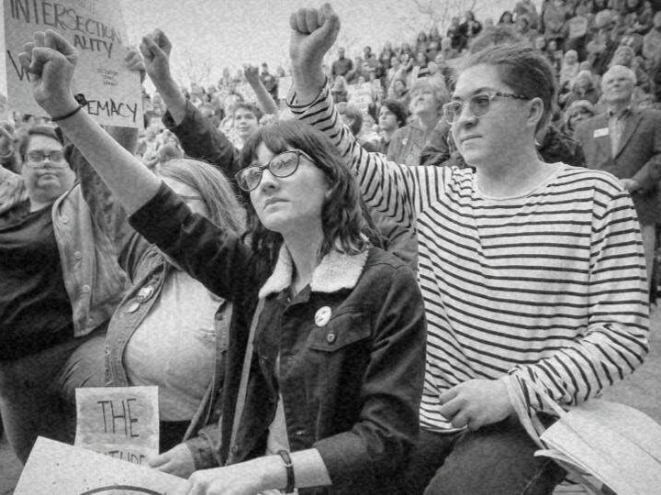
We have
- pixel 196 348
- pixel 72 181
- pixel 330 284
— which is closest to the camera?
pixel 330 284

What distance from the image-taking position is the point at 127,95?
218 cm

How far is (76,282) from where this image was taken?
8.68 ft

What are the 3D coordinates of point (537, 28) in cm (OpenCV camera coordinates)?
(459, -485, 1395)

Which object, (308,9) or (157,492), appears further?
(308,9)

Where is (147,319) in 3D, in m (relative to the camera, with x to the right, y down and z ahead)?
(-0.59, 0.23, 2.07)

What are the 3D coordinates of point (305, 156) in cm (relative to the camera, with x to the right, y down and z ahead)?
(-6, -23, 163)

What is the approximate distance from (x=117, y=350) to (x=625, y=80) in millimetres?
4841

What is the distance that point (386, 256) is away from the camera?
1.59 meters

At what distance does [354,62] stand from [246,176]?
59.5ft

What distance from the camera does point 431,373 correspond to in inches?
68.1

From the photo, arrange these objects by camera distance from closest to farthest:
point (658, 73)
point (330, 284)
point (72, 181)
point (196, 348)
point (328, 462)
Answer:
point (328, 462)
point (330, 284)
point (196, 348)
point (72, 181)
point (658, 73)

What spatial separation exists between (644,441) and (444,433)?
1.63 ft

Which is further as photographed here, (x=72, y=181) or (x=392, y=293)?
(x=72, y=181)

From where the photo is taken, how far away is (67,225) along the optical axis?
2.68 metres

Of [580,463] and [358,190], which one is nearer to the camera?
[580,463]

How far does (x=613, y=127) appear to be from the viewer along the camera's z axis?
548cm

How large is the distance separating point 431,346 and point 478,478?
16.4 inches

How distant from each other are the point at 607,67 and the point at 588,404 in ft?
36.7

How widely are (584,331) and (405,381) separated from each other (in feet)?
1.71

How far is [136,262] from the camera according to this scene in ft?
8.34

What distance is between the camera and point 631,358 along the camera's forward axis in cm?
151

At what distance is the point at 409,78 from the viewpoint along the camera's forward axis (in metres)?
14.3
